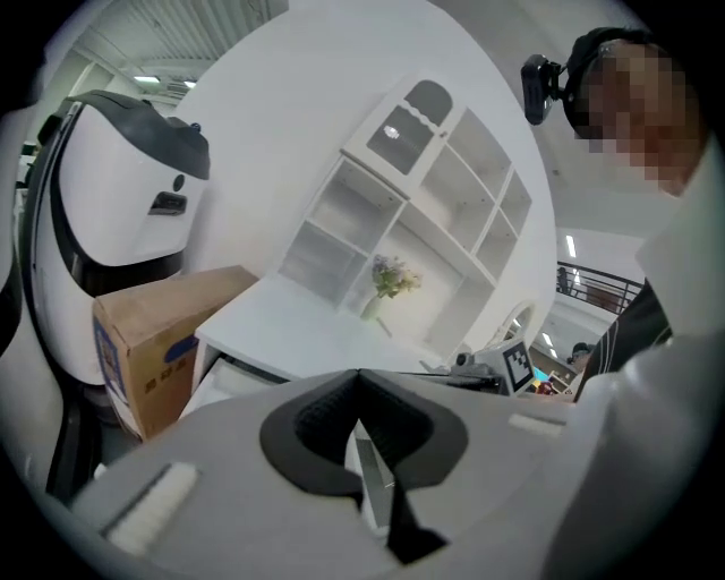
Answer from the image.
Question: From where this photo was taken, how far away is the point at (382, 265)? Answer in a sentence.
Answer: The point at (382, 265) appears at a camera distance of 70.2 centimetres.

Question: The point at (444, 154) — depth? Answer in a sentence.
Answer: The point at (444, 154) appears at a camera distance of 59.6 centimetres.

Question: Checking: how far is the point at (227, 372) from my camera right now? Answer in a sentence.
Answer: The depth of the point at (227, 372) is 30.1 centimetres.

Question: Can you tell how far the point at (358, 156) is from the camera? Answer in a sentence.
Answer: Along the camera's viewing axis, the point at (358, 156) is 49.0 centimetres out.

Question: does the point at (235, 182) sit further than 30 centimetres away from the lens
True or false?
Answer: True

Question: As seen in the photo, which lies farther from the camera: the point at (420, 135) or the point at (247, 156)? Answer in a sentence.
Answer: Of the point at (420, 135) and the point at (247, 156), the more distant from the viewpoint is the point at (247, 156).

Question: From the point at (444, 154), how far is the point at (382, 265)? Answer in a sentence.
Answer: Measured in 3D, the distance from the point at (444, 154) to the point at (382, 265) is 58.0 centimetres.

